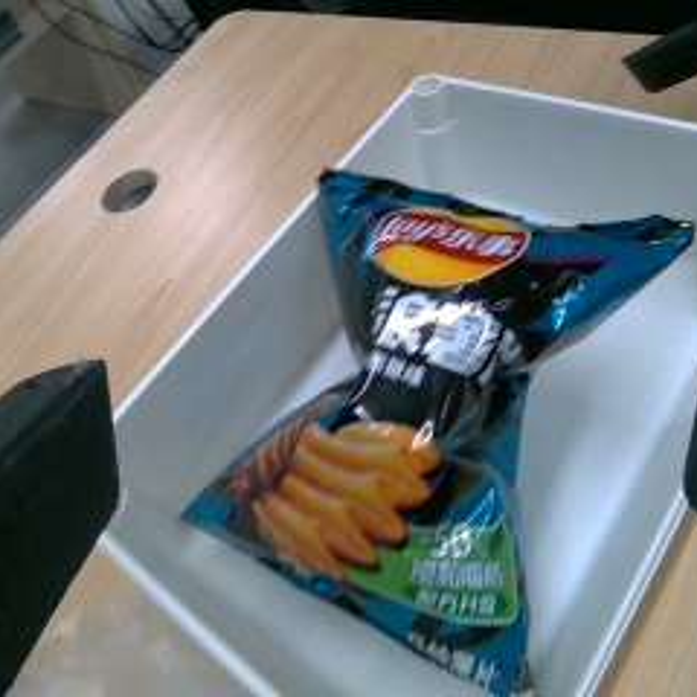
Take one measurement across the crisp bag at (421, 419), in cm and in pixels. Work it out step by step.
Actual size ≈ 16.5 cm
Opposite edges: (351, 613), (496, 214)
Size in the image = sqrt((496 - 351)^2 + (613 - 214)^2) = 425 px
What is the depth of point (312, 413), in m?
0.233
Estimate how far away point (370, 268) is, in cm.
24.0
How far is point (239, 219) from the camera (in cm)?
45.2
